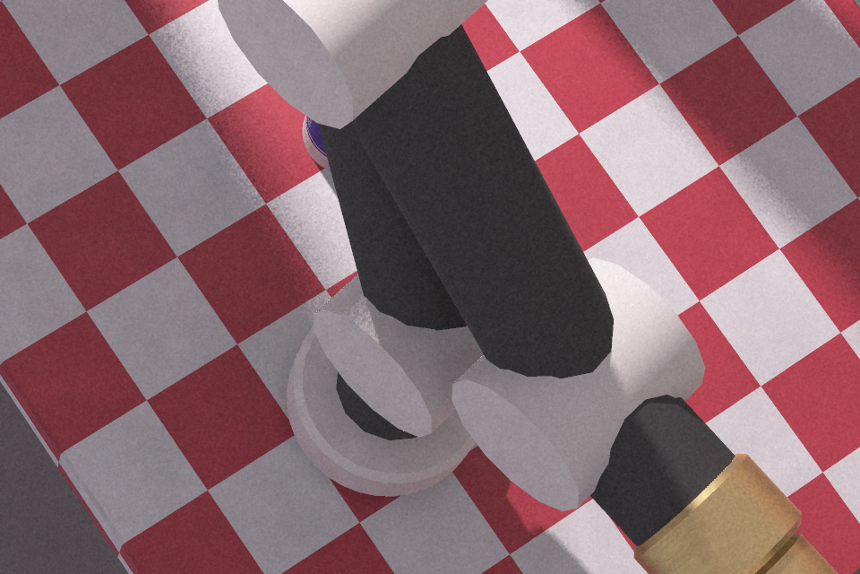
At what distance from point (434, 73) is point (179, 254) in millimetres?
363

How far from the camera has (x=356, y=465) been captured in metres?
1.40

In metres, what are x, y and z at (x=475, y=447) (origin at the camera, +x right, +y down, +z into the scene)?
(0.023, 0.082, 1.446)

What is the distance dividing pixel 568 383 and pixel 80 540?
0.90 m

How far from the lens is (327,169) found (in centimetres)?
147.8

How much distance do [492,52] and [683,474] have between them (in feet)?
1.22

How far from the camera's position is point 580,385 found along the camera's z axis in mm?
1210

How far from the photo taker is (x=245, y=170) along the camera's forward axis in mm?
1471

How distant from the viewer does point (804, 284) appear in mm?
1507

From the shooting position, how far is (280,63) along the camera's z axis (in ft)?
3.67

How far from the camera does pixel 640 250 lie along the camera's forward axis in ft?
4.91

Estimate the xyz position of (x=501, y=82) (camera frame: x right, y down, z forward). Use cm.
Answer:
(3.8, -10.9, 151.2)

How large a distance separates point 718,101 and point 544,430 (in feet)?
1.26

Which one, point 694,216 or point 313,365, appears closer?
point 313,365

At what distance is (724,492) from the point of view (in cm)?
121.5

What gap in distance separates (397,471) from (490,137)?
29.8 centimetres

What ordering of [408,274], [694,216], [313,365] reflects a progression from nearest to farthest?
[408,274], [313,365], [694,216]

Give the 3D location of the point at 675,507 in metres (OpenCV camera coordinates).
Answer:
(0.106, 0.095, 1.218)

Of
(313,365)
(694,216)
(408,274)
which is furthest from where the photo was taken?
(694,216)

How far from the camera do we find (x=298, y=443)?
56.31 inches

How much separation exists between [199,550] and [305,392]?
9.5 cm

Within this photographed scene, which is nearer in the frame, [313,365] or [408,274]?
[408,274]
